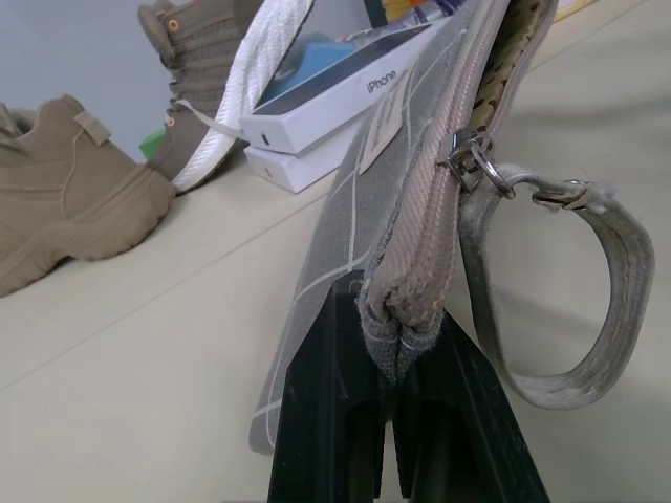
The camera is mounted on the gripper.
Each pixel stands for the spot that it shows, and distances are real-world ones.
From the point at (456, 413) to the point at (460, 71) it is 6 centimetres.
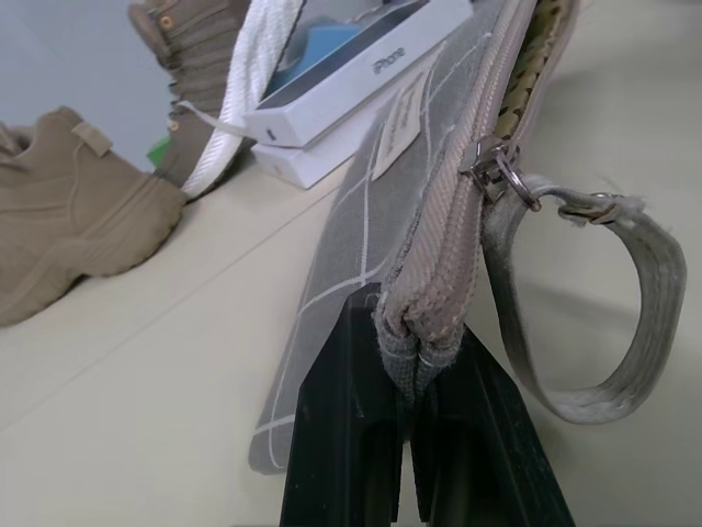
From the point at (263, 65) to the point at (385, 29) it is 12 centimetres.
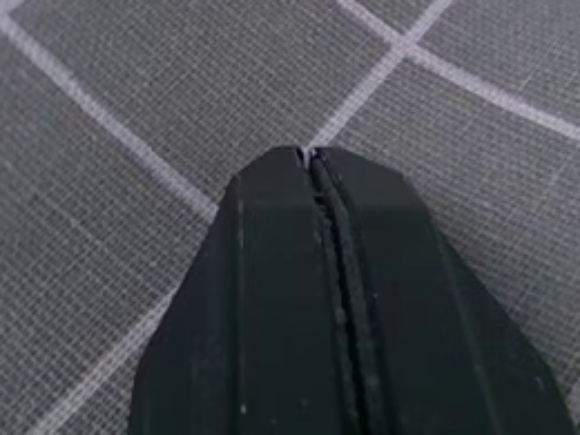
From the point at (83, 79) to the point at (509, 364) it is 6 centimetres.
